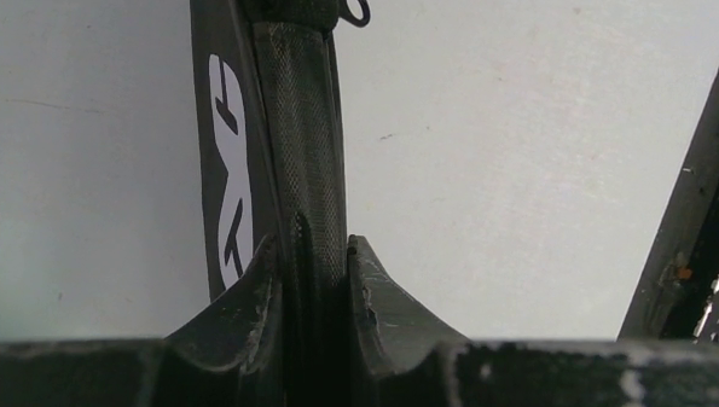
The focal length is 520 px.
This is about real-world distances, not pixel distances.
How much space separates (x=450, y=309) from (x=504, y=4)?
0.186 m

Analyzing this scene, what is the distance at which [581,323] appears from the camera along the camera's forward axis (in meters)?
0.322

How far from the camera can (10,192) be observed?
1.052 feet

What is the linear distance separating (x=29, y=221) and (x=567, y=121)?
13.47 inches

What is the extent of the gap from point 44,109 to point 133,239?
0.102 m

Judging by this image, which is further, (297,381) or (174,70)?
(174,70)

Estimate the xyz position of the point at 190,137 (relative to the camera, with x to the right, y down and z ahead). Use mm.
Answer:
(-106, -42, 317)

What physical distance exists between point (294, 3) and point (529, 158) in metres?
0.242

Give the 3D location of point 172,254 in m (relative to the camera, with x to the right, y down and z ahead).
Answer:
(-0.119, 0.032, 0.322)

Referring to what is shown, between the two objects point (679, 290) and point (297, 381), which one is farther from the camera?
point (679, 290)

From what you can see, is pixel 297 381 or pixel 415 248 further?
pixel 415 248

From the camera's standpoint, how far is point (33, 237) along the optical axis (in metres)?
0.322

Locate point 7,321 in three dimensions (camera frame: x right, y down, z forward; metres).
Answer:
(-0.230, 0.078, 0.325)

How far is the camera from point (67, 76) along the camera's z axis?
1.036ft

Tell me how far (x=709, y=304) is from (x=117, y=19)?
0.398 metres

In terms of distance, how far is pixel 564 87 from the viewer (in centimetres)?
31.3

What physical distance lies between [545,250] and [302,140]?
249 mm

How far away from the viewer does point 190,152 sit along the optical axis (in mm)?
317

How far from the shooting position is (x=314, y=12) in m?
0.105

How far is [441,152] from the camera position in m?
0.316

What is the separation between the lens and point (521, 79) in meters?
0.313
